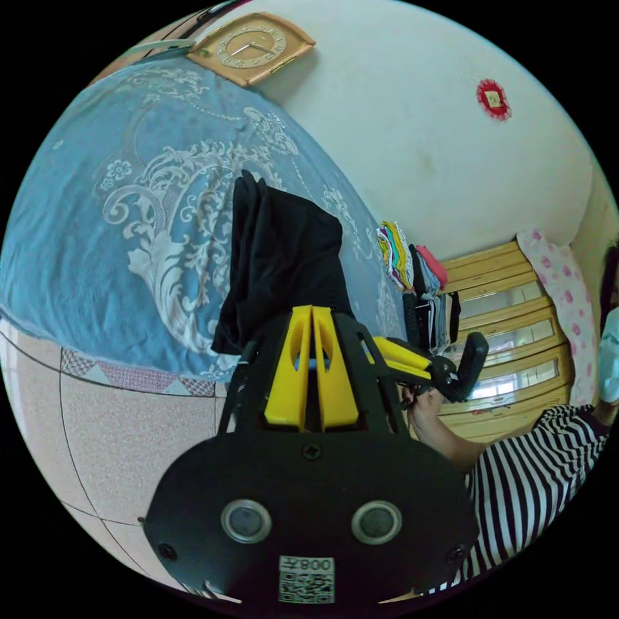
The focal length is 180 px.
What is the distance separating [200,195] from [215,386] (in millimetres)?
643

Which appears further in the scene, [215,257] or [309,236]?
[309,236]

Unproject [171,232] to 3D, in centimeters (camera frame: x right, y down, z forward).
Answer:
(-15.8, -9.1, 15.3)

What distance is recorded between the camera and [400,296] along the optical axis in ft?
3.629

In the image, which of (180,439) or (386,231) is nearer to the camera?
(180,439)

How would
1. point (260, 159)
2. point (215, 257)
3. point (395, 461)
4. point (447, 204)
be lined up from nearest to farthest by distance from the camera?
point (395, 461) → point (215, 257) → point (260, 159) → point (447, 204)

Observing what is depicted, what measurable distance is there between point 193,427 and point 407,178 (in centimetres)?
153.5

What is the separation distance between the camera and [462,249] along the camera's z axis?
1.269 m

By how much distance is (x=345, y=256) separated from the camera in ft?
1.717

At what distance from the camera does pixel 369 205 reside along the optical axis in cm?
98.5

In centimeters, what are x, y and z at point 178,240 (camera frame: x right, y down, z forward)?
(-15.0, -8.3, 15.9)

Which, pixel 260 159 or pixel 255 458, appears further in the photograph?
pixel 260 159

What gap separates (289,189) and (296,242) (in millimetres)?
167

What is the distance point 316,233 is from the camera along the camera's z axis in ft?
1.251

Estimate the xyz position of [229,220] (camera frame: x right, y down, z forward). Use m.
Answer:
(-0.119, -0.132, 0.221)

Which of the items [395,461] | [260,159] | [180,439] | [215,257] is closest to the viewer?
[395,461]

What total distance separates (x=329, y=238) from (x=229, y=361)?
1.179 feet

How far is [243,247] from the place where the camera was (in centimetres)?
22.0

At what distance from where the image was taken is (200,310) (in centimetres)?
16.8

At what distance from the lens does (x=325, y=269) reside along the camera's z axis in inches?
14.85

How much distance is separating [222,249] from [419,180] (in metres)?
1.140

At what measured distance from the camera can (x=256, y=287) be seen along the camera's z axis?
221 mm

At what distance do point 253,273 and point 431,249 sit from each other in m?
1.679
